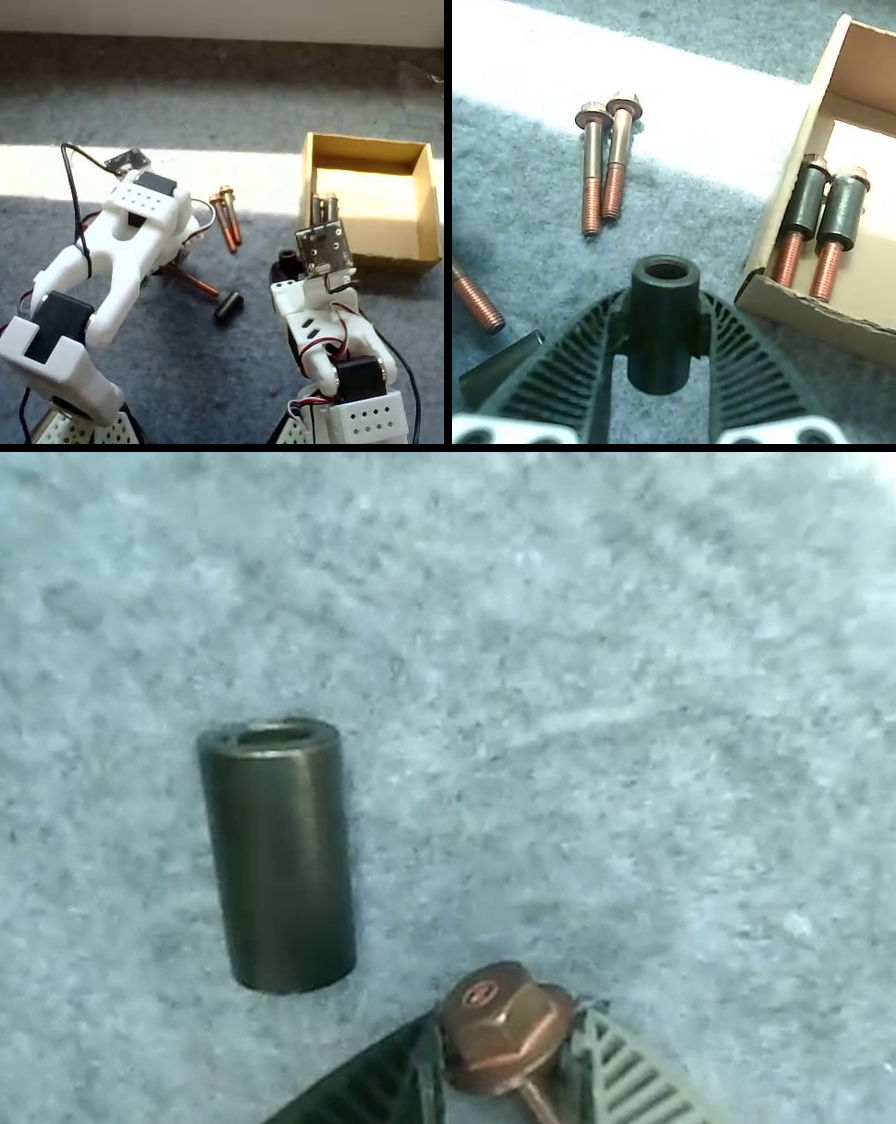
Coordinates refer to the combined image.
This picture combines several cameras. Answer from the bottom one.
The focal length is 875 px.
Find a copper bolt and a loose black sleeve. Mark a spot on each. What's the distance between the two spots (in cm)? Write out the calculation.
Copper bolt: at (503, 1023), depth ≈ 11.5 cm
Loose black sleeve: at (277, 853), depth ≈ 11.0 cm
Offset across the image ≈ 3.6 cm
Depth offset = 11.5 - 11.0 = 0.5 cm
Distance = √(offset across the image² + depth offset²) = √(3.6² + 0.5²) = 3.6 cm
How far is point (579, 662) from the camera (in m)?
0.111
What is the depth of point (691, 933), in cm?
12.7
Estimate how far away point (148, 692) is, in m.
0.116
